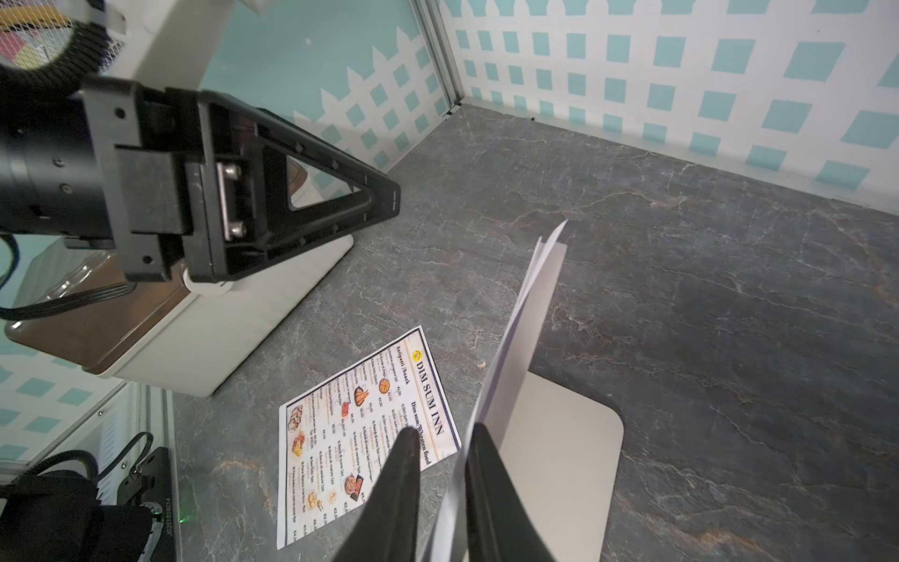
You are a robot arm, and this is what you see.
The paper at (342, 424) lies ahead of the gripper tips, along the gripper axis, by 19 cm.
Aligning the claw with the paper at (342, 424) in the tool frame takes 12 cm left and 22 cm down.
